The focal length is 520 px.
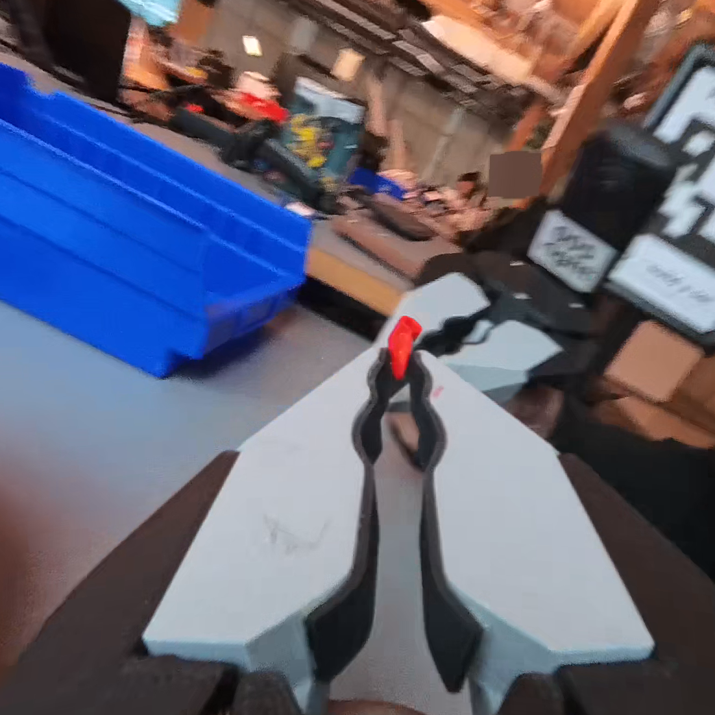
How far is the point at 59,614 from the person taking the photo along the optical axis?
0.07 meters

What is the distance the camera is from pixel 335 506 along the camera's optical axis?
0.272ft

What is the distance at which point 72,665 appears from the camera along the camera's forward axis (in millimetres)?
62

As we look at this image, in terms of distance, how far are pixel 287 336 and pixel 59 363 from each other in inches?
8.90

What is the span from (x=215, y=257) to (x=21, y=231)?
0.20m

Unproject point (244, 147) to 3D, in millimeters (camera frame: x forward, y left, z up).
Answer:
(854, 165, 312)

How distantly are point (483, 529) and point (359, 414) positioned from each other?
37 millimetres

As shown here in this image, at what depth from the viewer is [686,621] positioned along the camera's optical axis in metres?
0.06

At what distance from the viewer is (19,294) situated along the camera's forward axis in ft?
1.10

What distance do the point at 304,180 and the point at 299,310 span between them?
1.093 feet

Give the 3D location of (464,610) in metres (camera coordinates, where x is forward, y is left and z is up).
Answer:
(0.065, -0.014, -0.034)

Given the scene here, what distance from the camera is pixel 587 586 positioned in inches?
2.61

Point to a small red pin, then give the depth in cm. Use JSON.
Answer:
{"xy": [401, 338], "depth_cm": 14.1}

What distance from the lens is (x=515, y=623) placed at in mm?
62

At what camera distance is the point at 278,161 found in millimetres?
862
